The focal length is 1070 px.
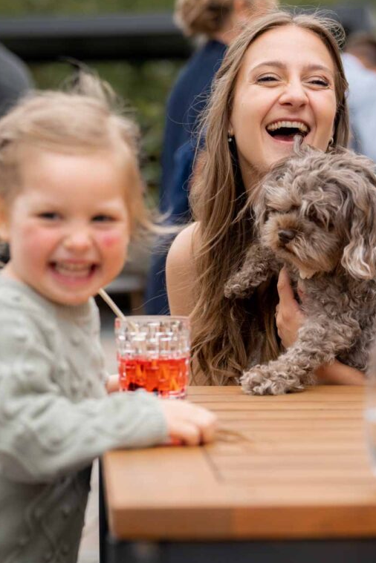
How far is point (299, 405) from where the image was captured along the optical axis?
220 cm

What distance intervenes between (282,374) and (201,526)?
1073 mm

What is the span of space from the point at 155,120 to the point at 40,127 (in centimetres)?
1814

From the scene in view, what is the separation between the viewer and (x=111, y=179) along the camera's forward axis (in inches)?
72.1

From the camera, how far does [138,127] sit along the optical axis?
2.18 m

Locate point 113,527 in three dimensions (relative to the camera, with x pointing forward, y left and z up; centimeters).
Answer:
(139, 10, -32)

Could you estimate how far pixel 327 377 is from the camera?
264cm

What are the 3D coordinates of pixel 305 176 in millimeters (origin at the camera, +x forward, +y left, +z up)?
(2684, -292, 263)

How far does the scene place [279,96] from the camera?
9.56 ft

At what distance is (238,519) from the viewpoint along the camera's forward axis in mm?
1384

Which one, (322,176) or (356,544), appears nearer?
(356,544)

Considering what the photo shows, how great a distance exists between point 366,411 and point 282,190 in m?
1.30

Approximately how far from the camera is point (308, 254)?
2614mm

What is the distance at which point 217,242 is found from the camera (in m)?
3.00

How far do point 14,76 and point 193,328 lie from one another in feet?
14.9

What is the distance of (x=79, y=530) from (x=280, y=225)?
1.02 meters

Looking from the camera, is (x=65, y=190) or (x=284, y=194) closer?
(x=65, y=190)

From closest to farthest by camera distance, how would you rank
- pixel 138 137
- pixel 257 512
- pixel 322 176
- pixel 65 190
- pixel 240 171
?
pixel 257 512 → pixel 65 190 → pixel 138 137 → pixel 322 176 → pixel 240 171

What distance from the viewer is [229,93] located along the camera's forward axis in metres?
3.10

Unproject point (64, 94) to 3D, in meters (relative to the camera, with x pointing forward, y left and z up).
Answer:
(2.02, 0.23, 0.35)

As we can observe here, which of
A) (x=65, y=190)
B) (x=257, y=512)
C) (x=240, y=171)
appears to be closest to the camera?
(x=257, y=512)

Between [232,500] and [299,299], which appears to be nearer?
[232,500]

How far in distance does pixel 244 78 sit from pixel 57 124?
127 centimetres
